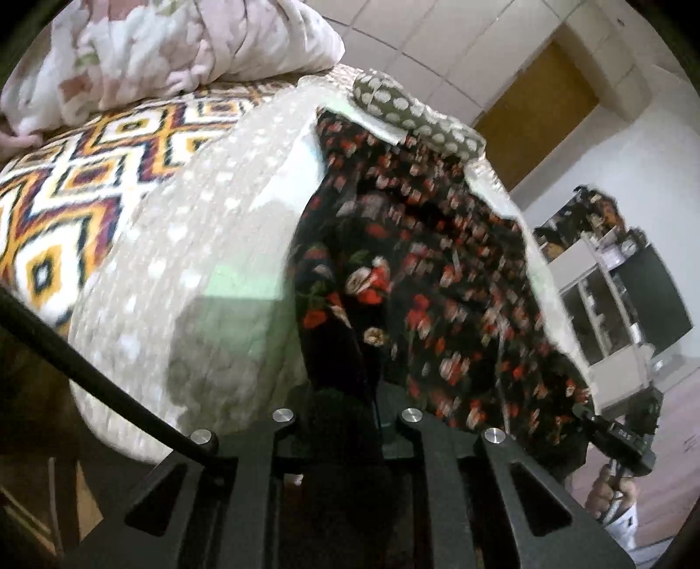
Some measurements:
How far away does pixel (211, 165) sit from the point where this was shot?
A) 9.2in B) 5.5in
A

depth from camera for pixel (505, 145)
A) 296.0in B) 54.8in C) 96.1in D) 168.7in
C

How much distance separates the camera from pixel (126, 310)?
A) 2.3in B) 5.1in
B

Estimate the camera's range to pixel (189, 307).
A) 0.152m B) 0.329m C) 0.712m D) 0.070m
A

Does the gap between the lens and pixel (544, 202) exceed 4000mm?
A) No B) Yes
A

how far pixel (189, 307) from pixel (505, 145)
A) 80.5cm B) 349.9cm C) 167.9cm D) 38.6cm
B

